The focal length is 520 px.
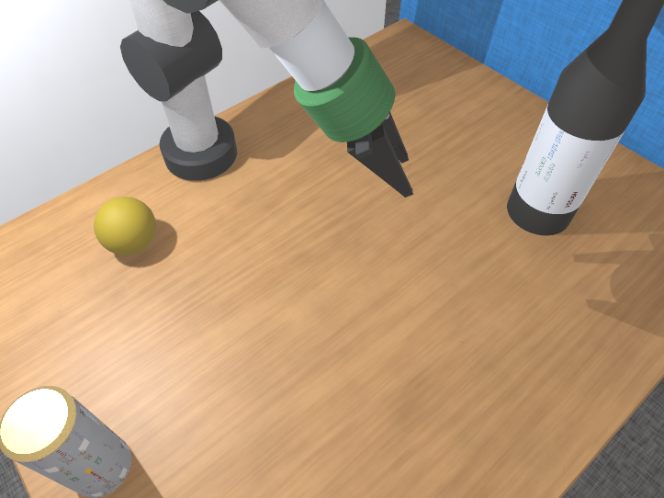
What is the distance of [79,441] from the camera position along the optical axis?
37.2 cm

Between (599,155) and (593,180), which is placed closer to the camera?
(599,155)

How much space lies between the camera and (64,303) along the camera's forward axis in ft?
1.858

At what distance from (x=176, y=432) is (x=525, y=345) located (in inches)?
14.02

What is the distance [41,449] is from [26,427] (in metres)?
0.021

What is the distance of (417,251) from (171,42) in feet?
1.149

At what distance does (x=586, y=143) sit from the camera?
502 millimetres

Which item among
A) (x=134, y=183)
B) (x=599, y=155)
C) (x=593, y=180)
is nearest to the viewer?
(x=599, y=155)

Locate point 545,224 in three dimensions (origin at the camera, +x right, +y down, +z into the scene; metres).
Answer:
(0.247, -0.028, 0.604)

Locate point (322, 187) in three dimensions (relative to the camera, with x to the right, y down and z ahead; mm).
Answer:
(-12, -78, 665)

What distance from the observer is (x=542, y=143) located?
53.8cm

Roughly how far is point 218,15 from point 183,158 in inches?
9.00

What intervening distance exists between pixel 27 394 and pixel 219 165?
36.8 centimetres

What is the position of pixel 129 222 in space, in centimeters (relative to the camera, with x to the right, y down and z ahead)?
(-22.0, -2.8, 55.7)

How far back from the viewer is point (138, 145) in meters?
0.772

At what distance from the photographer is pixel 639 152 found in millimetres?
695

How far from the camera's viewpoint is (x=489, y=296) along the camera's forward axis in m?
0.572

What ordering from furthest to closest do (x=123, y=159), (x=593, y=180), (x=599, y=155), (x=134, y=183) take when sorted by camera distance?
(x=123, y=159) > (x=134, y=183) > (x=593, y=180) > (x=599, y=155)

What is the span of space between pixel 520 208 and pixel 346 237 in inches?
8.10

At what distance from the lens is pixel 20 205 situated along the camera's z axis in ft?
2.311

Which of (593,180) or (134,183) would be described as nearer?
(593,180)

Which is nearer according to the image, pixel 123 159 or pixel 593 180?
pixel 593 180

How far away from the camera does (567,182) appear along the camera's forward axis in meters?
0.546
